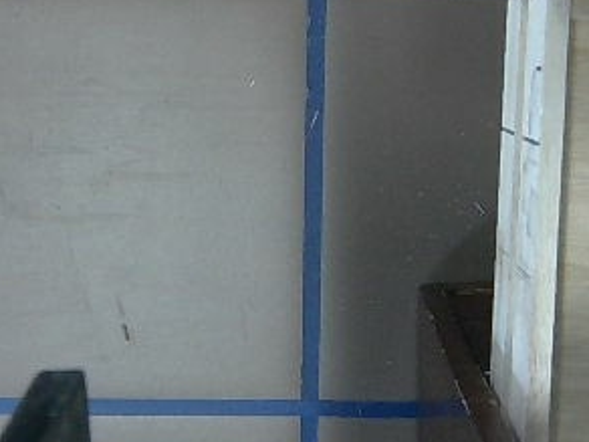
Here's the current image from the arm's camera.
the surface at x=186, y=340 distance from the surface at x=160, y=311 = 2 centimetres
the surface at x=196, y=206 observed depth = 51 centimetres
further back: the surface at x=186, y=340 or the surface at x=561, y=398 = the surface at x=186, y=340
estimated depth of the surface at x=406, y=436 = 54 centimetres
